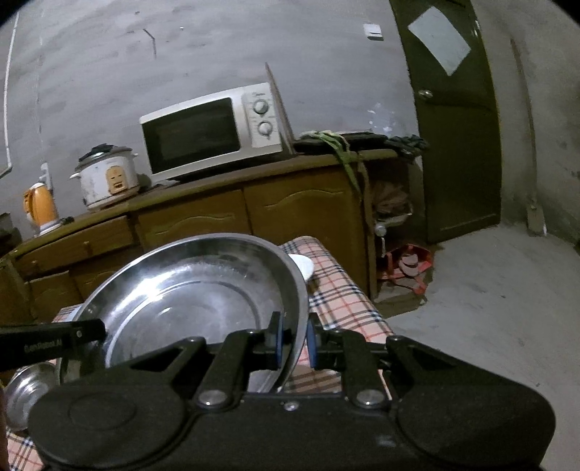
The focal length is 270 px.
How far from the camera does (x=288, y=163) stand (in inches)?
31.06

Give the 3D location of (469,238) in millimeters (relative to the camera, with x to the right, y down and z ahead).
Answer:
(1223, -110, 1565)

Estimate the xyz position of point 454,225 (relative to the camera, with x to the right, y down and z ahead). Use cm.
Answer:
(110.2, -19.9, 158.2)

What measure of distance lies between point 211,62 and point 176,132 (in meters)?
0.57

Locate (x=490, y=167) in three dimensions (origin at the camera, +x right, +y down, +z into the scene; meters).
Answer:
(1.438, -0.626, 1.489)

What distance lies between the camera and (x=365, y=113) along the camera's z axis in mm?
1189

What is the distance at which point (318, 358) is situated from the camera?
0.311 feet

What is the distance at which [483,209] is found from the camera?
5.240 feet

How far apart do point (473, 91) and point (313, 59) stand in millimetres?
1152

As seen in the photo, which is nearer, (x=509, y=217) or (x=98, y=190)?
(x=98, y=190)

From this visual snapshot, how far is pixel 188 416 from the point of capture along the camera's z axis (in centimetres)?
4.8

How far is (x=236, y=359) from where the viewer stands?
2.90 inches

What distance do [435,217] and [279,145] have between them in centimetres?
118.1

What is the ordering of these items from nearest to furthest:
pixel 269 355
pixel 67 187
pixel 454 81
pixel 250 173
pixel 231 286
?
pixel 269 355, pixel 231 286, pixel 250 173, pixel 67 187, pixel 454 81

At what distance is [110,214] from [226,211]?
410mm

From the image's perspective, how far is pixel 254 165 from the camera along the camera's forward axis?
861 mm

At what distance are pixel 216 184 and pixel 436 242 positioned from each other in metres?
1.44

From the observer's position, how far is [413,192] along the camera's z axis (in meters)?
1.37

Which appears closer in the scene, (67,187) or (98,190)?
(98,190)

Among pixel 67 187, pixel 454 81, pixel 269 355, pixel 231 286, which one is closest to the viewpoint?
pixel 269 355

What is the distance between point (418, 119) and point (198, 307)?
152.9cm

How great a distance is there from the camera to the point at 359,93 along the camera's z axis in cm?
116.2

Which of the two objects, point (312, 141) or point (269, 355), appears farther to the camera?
point (312, 141)
